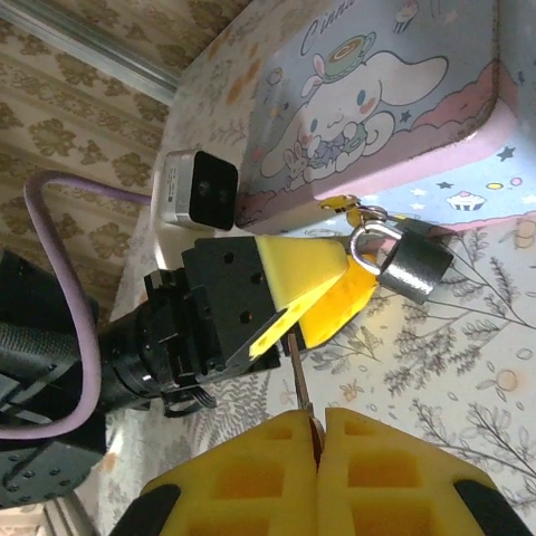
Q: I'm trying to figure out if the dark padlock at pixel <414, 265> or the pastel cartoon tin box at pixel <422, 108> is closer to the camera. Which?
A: The pastel cartoon tin box
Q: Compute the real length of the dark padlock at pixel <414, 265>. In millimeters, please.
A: About 47 millimeters
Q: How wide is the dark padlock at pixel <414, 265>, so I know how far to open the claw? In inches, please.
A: About 1.2 inches
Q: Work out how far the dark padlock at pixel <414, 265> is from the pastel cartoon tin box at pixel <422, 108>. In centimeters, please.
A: About 7.0 centimeters
